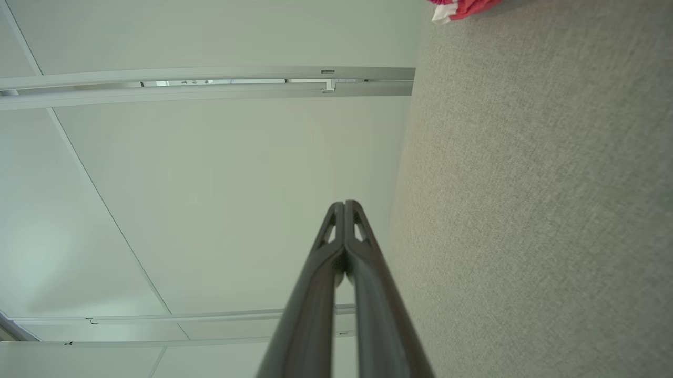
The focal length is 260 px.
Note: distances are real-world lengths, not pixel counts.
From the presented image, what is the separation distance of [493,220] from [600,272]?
0.074 m

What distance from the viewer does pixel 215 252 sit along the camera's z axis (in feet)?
2.903

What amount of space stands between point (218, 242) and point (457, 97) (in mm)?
854

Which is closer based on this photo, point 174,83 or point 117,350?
point 174,83

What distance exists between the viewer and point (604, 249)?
0.112m

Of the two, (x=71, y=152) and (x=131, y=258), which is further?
(x=131, y=258)

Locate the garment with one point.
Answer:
[462,8]

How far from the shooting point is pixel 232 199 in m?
0.790

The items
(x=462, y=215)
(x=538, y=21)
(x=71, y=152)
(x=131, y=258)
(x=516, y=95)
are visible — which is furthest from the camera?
(x=131, y=258)

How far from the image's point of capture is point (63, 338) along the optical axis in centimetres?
110.3

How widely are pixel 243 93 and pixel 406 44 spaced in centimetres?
42.3

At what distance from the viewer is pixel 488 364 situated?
0.654 feet

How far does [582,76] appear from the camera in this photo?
0.383ft

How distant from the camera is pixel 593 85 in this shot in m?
0.112

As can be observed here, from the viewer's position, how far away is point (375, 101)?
676 millimetres

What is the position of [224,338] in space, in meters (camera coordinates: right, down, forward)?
(-0.492, 0.658, 1.114)

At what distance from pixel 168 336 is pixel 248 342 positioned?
0.359 meters

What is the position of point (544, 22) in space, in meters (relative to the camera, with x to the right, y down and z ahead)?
(0.114, -0.092, 0.135)
